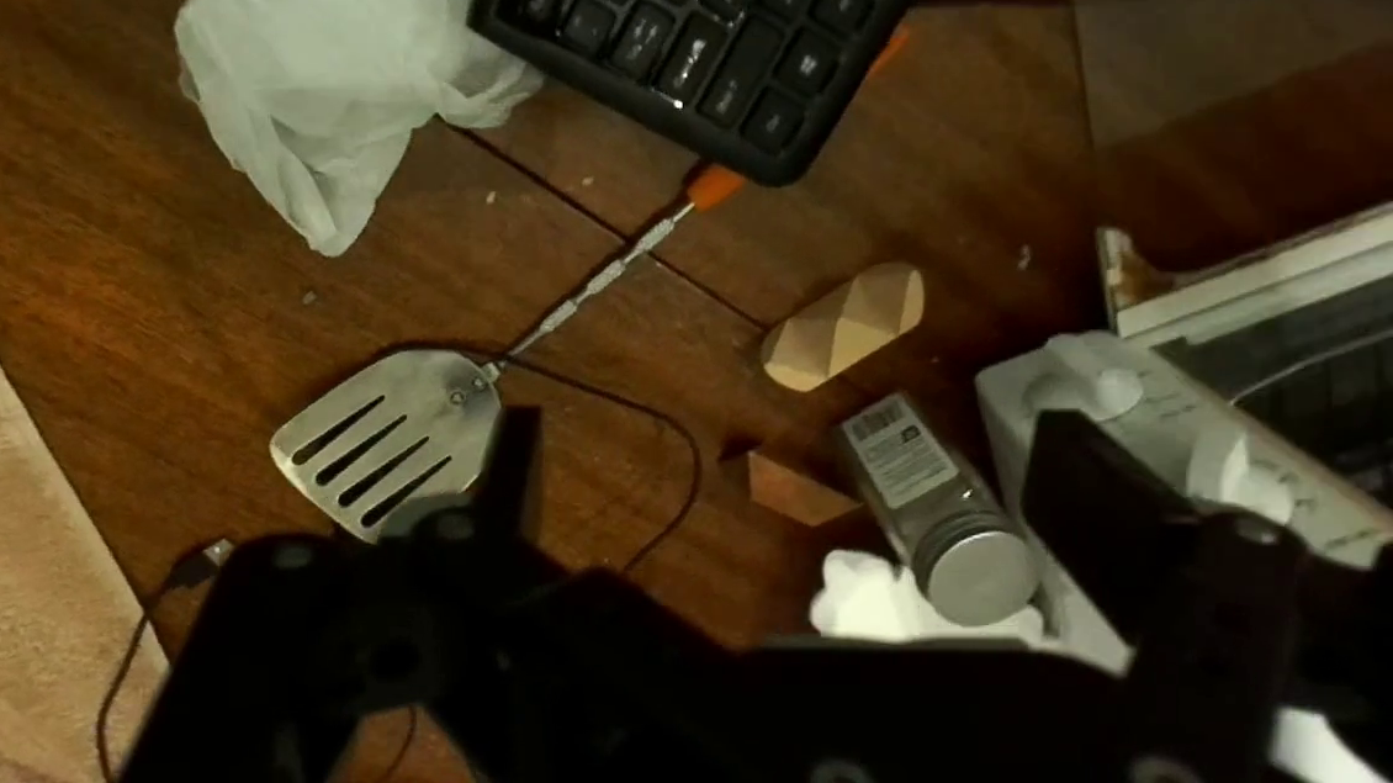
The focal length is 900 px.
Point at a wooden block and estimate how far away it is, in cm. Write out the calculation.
Location: (858, 318)
Opposite edges: (768, 374), (921, 279)
Size in the image = sqrt((921 - 768)^2 + (374 - 279)^2) = 180 px
Actual size: about 7.4 cm
Depth = focal length * actual size / size in the image = 900 * 7.4 / 180 = 37.0 cm
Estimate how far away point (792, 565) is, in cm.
45.8
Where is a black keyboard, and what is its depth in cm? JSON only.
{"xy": [699, 4], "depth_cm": 32.4}
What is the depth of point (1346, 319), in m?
0.38
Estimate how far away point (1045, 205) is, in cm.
38.9
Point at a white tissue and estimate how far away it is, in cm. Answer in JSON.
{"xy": [333, 51], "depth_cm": 32.6}
